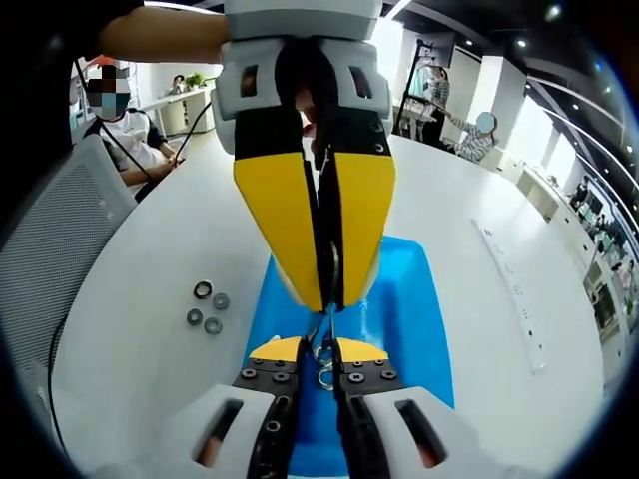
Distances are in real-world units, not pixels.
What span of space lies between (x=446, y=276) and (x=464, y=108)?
4.450m

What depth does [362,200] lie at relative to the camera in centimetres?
6.1

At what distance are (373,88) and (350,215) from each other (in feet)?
0.199

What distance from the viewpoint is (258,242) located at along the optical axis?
21.8 cm

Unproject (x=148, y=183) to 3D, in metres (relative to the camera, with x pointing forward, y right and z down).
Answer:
(0.590, -0.669, -0.237)

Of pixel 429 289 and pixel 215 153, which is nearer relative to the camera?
pixel 429 289

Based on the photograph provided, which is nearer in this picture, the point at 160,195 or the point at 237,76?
the point at 237,76

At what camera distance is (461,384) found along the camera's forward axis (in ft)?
0.418

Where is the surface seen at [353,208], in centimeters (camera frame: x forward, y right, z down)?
(6.0, 1.0, -1.1)

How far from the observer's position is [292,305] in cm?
17.2

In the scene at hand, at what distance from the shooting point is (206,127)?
2.566m

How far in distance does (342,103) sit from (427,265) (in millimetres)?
134

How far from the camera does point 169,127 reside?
2.443 meters

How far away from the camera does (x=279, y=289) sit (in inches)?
6.44

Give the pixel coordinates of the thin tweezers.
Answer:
(331, 317)

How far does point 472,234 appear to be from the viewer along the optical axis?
11.32 inches

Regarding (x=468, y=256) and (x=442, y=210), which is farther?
(x=442, y=210)

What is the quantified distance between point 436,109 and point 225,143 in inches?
97.96
